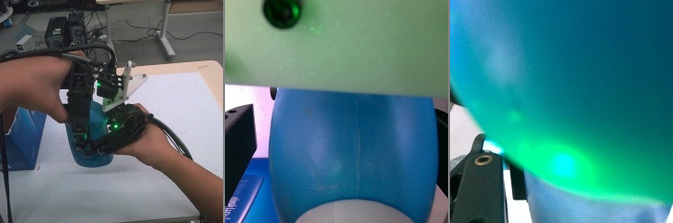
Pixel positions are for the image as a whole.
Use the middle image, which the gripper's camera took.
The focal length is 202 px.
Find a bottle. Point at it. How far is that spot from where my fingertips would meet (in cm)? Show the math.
Where the fingertips would meet: pixel (332, 123), depth ≈ 11.2 cm
Bottle: pixel (354, 158), depth ≈ 6.0 cm
Ahead = object depth - fingertip depth = 6.0 - 11.2 = -5.2 cm
Right of the fingertips ≈ 0.2 cm
Down from the fingertips ≈ 0.7 cm
Distance = √(ahead² + right² + down²) = √((-5.2)² + 0.2² + 0.7²) = 5.3 cm
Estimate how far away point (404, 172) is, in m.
0.061
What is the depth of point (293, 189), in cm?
6.2
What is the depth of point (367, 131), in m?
0.061
